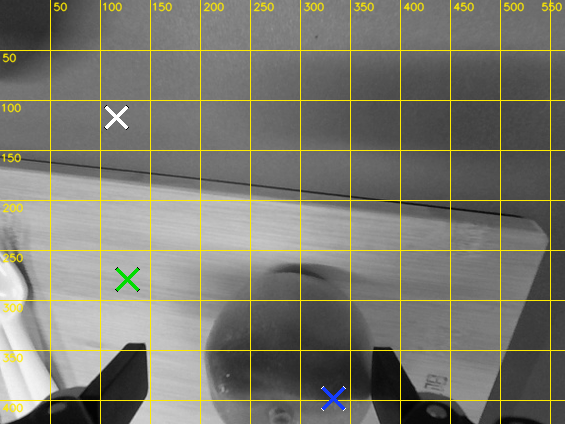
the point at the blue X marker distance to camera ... 14 cm.
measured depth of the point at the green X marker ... 20 cm.
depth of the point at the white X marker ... 18 cm.
